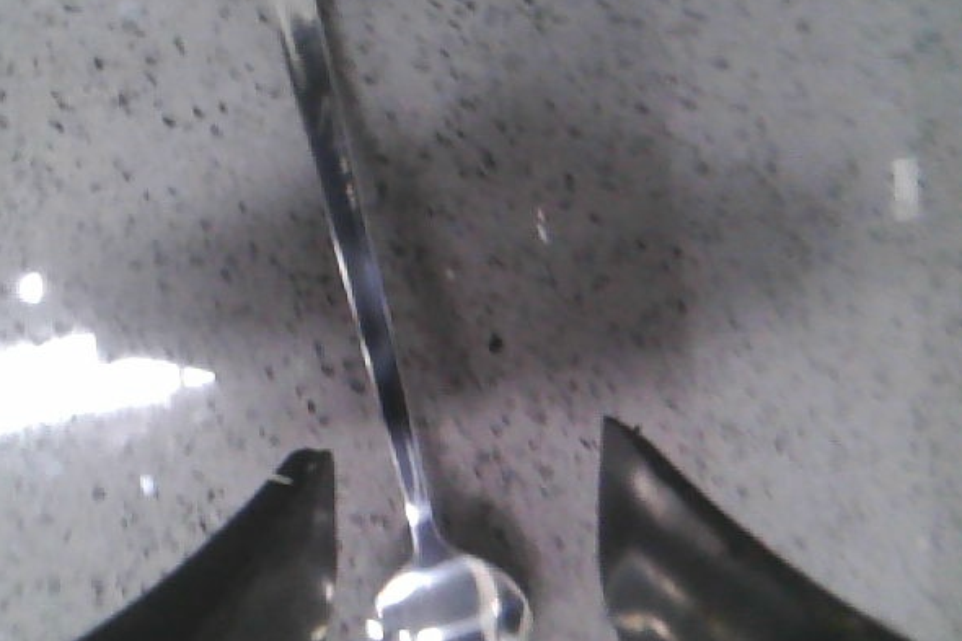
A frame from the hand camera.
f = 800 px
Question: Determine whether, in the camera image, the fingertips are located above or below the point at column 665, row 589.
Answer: above

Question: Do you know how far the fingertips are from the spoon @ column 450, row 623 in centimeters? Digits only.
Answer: 7.4

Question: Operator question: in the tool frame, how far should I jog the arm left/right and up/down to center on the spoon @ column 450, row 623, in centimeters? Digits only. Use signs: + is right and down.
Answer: (-0.5, 6.1)

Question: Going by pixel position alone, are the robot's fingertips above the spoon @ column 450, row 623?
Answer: yes

